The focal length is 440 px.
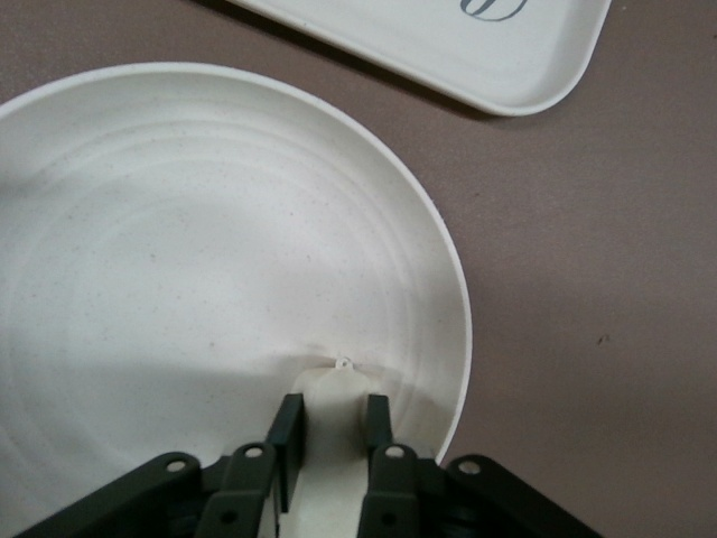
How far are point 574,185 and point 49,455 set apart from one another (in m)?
0.24

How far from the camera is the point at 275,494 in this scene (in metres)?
0.11

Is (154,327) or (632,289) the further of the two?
(632,289)

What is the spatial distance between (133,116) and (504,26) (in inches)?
5.66

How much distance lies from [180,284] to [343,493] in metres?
0.10

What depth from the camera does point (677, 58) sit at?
0.19 meters

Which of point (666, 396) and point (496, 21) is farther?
point (666, 396)

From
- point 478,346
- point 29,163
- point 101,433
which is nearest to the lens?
point 29,163

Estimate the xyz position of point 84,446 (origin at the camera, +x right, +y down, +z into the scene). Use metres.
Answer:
(-0.106, 0.066, 0.165)

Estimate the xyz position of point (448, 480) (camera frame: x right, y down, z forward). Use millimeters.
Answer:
(22, 53, 112)

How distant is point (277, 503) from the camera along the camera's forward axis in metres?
0.12

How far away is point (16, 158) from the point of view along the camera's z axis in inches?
5.49

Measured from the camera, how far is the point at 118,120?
0.470 feet

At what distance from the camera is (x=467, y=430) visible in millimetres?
199

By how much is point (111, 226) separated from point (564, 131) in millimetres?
186

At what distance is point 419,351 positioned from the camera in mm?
180

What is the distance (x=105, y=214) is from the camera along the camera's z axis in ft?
0.51

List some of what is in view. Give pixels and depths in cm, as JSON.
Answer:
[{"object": "plate", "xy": [203, 258], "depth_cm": 16.3}]
